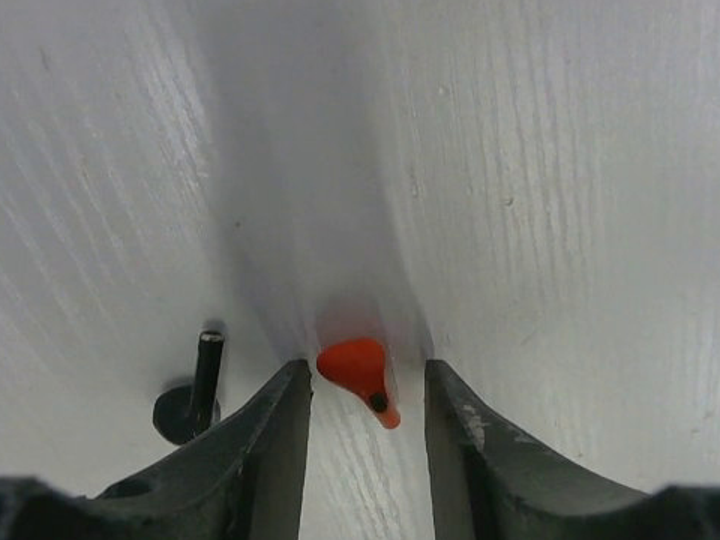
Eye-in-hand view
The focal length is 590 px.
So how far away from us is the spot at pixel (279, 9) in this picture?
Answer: approximately 10.5cm
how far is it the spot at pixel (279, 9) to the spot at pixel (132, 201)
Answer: approximately 4.9cm
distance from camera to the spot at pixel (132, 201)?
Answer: approximately 12.2cm
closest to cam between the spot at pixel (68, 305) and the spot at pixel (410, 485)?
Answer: the spot at pixel (68, 305)
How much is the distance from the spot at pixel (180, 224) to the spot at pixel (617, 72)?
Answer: approximately 9.3cm
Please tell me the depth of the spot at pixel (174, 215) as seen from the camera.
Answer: approximately 12.4cm
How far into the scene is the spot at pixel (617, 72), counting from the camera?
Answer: approximately 11.3cm
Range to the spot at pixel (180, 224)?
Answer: approximately 12.5cm
